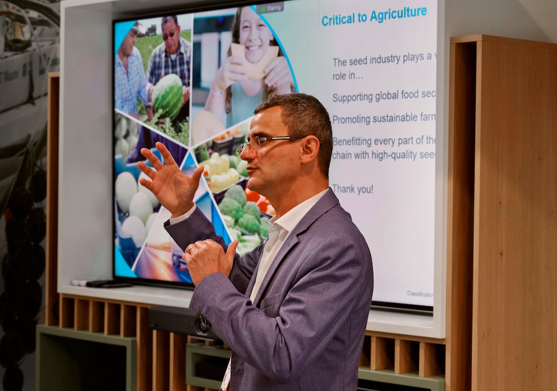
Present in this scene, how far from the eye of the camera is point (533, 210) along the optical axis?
5.48 metres

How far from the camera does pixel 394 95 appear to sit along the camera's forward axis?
580 cm

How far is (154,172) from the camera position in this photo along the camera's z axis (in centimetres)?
418

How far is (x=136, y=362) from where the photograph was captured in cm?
698

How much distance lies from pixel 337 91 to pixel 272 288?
109 inches

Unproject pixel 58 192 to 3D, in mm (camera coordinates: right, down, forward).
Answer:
(-1200, -15, 7353)

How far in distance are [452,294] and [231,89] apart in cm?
201

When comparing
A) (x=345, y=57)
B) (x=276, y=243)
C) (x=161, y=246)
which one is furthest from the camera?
(x=161, y=246)

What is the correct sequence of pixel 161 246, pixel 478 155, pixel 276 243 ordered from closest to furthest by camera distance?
pixel 276 243 → pixel 478 155 → pixel 161 246

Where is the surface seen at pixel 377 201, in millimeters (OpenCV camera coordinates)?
(433, 24, 5892)

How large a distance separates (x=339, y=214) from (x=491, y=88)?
180 centimetres

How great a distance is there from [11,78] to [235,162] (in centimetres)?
294

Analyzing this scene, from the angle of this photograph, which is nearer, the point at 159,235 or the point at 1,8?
the point at 159,235

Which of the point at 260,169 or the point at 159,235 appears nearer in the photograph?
the point at 260,169

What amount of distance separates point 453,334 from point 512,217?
531 mm

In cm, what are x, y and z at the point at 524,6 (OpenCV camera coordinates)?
(105, -81, 576)

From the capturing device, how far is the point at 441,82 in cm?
522

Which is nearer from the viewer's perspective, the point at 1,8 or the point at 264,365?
the point at 264,365

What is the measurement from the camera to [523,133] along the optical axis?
5403 millimetres

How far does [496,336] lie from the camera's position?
5241mm

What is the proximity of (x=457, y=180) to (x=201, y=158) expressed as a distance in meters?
2.03

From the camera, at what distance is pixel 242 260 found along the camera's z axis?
4431 mm

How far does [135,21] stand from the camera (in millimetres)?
7477
